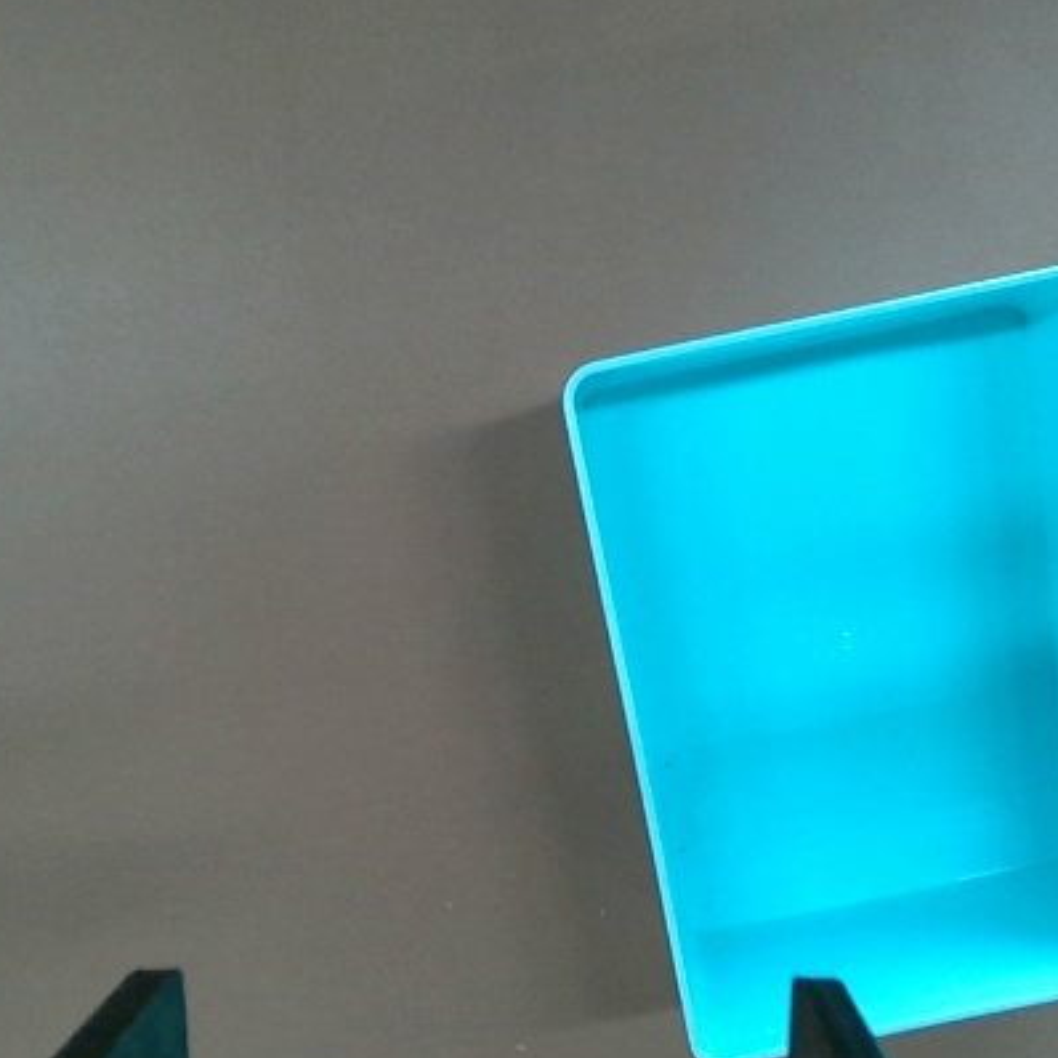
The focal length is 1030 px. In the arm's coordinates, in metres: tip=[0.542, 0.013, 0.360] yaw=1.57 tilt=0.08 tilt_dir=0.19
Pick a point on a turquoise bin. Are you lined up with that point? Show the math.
Turquoise bin: pixel (886, 527)
Spot straight below the gripper: (524, 603)
Error right in the picture ≈ 0.183 m
Error up in the picture ≈ 0.035 m
Picture right, in the arm's axes = (cos(yaw), sin(yaw)) = (cos(1.57), sin(1.57)) = (0.001, 1.000)
Picture up, in the arm's axes = (-sin(yaw), cos(yaw)) = (-1.000, 0.001)
Move = error right × picture right + error up × picture up = 0.183 × (0.001, 1.000) + 0.035 × (-1.000, 0.001) = (-0.035, 0.183) m
Goal = tip + move = (0.542, 0.013) + (-0.035, 0.183) = (0.507, 0.196) m
Distance to move = √((-0.035)² + 0.183²) = 0.186 m
Lined up (within 0.02 m)? 0.186 ≥ 0.02, so no
